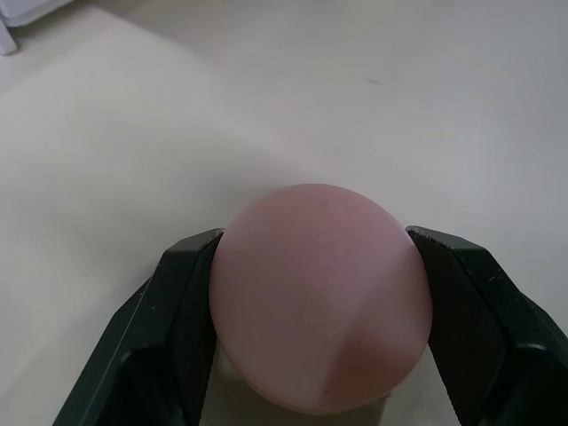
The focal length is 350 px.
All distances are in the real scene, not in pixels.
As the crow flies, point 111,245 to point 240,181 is 0.045 metres.
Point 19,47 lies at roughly 0.144 metres from the camera.
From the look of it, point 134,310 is 0.063 metres from the camera.
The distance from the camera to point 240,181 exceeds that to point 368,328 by 0.050 metres.
